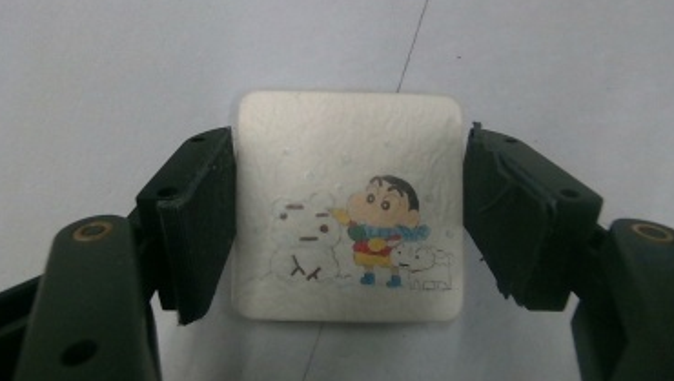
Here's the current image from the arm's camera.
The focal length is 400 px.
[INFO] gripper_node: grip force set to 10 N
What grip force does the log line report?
The log line reports a grip force of 10 N.
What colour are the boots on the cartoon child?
Blue.
distance camera the spot at 479,226
Report lengths in centimetres.
~8.8 centimeters
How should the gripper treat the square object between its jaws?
Close gently on its two opposite sides and avoid squeezing hard, so that its edges and printed face aren't damaged.
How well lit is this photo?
The lighting is fairly dim and flat, giving the picture a greyish look.
